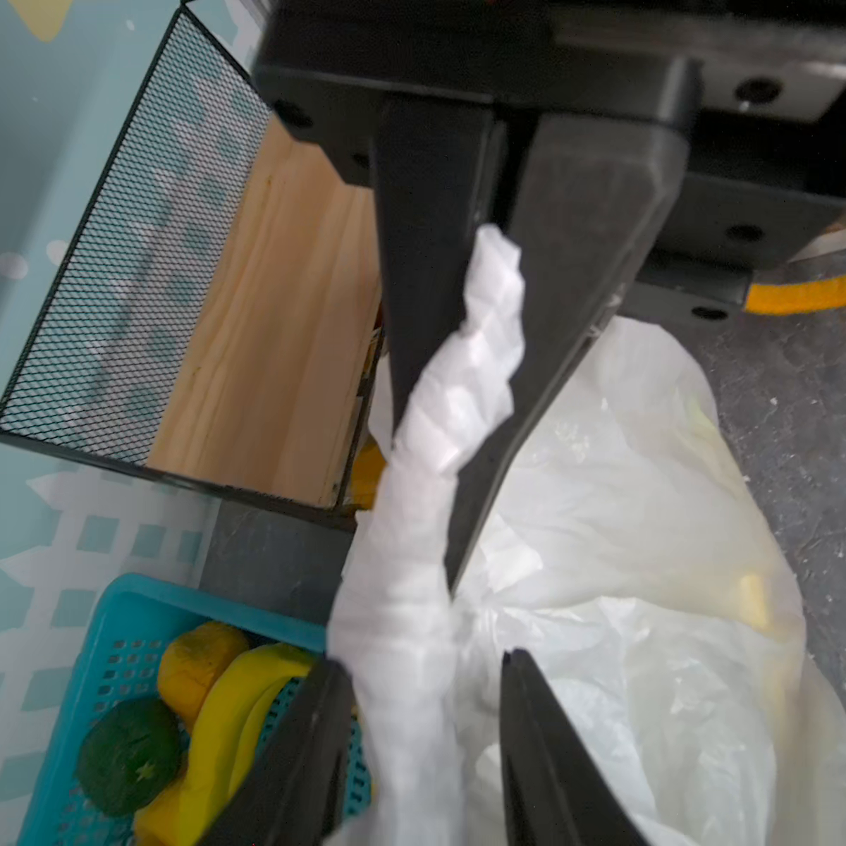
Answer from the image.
* **the teal basket seen at (x=128, y=618) sideways correction (mm):** left 234
